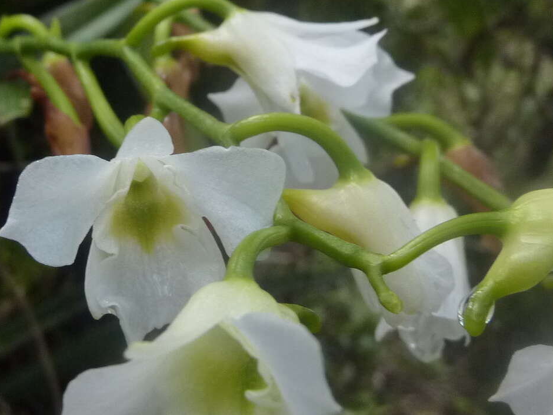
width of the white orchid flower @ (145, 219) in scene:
3.8cm
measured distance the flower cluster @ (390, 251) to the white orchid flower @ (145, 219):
3.5cm
